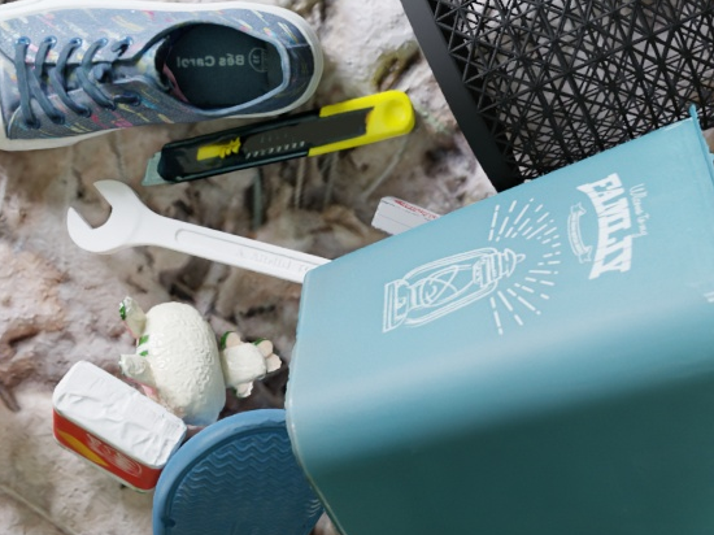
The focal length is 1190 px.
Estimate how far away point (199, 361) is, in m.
0.72
